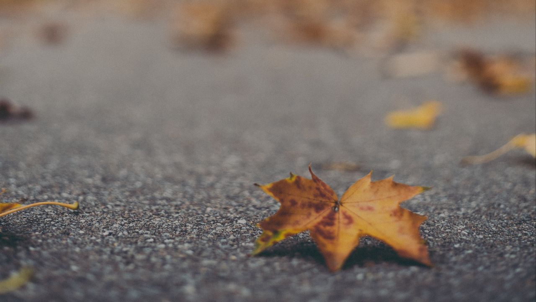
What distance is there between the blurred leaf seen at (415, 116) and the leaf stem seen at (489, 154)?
About 12.0 cm
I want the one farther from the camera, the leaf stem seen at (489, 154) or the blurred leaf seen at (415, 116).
The blurred leaf
